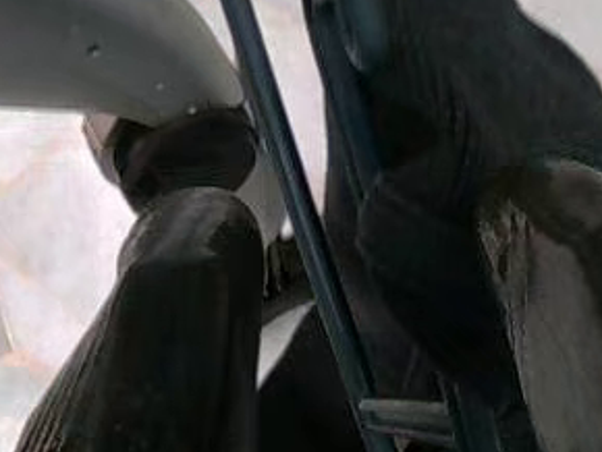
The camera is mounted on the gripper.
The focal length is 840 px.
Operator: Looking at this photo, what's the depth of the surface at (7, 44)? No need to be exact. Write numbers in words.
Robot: thirty-one centimetres
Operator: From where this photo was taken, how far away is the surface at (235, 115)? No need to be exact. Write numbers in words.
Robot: forty-four centimetres
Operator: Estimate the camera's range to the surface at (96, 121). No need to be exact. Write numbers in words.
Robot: forty-two centimetres
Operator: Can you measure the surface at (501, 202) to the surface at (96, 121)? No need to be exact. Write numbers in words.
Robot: thirty-six centimetres
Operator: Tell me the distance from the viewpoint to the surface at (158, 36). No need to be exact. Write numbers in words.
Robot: thirty-seven centimetres
